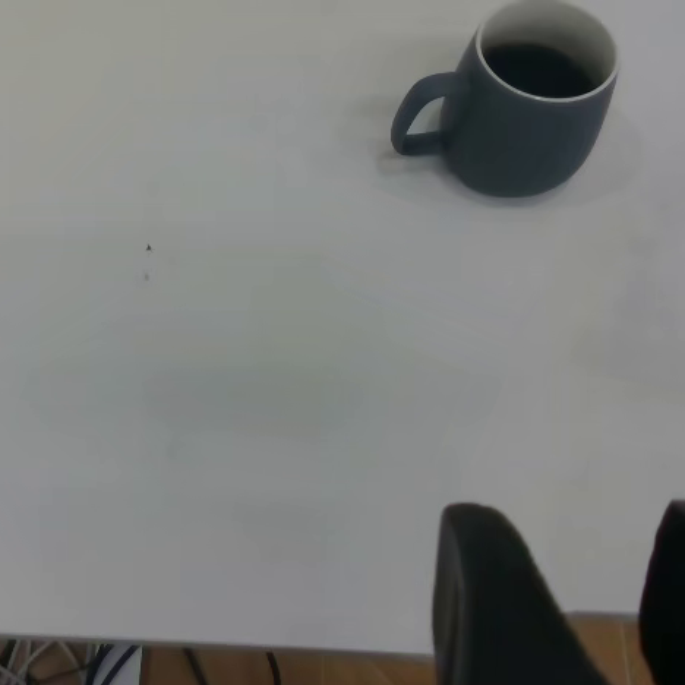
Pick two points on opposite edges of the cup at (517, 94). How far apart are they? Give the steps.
True size ~ 9.1 cm
Edge pixels: (458, 66), (598, 133)
Size in the image = sqrt((598 - 458)**2 + (133 - 66)**2) = 155 px
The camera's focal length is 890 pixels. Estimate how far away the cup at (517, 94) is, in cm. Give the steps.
Distance from the camera = focal length * true size / size in the image = 890 * 9.1 / 155 = 52.3 cm
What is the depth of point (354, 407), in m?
0.514
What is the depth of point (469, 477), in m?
0.495
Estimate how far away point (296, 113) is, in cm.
61.0
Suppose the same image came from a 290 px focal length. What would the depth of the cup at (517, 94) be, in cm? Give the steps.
Distance from the camera = focal length * true size / size in the image = 290 * 9.1 / 155 = 17.0 cm
